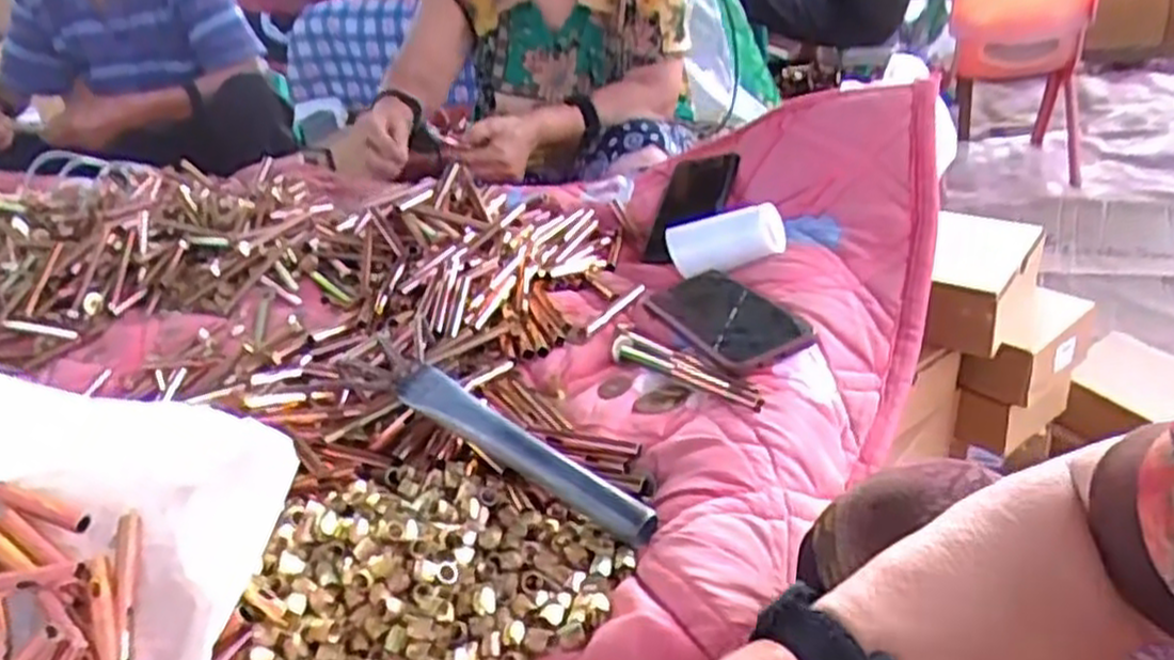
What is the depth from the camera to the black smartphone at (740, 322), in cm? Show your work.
Edge pixels: (643, 302), (815, 339)
Real size across the view ≈ 14.1 cm
Apparent size = √((815 - 643)² + (339 - 302)²) = 176 px
Focal length ≈ 840 px
Depth = focal length × real size / apparent size = 840 × 14.1 / 176 = 67.3 cm
